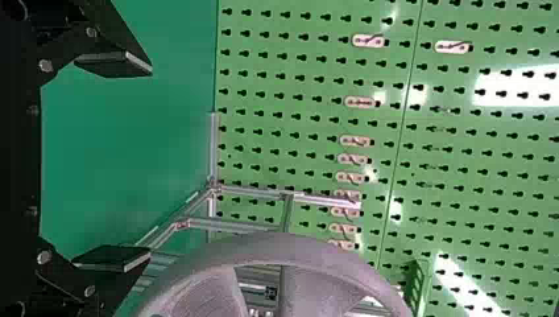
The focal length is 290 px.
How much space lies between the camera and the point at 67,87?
0.307m

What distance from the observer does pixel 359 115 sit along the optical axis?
739 millimetres

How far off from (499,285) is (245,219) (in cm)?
73.9

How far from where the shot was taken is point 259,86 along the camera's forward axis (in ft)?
2.457

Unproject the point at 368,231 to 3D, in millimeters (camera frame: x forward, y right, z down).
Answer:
(799, 252, 200)

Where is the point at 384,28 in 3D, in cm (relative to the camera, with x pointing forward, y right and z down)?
(69.2, 25.8, -32.3)

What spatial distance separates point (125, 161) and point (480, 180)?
0.824 metres

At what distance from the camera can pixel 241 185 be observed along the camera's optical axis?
0.806 meters

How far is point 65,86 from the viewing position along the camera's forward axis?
30.3 centimetres

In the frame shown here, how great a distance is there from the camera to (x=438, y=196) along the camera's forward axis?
2.497ft

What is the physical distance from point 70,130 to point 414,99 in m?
0.714

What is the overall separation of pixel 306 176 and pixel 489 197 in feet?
1.601

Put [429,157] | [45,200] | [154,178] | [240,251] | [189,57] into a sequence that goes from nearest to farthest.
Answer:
1. [240,251]
2. [45,200]
3. [154,178]
4. [189,57]
5. [429,157]

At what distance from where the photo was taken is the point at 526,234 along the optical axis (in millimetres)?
758

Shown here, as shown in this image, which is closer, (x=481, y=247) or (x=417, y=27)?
(x=417, y=27)

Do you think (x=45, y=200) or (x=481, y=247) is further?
(x=481, y=247)

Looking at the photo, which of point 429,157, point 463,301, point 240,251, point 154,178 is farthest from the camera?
point 463,301

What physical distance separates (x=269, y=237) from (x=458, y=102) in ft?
2.246

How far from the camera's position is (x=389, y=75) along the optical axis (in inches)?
28.06

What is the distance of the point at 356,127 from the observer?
74.6 cm

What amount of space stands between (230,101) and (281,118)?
145 millimetres

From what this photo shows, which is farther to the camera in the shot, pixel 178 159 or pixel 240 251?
pixel 178 159

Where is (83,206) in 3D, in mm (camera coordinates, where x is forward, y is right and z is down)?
(342, -236, 56)
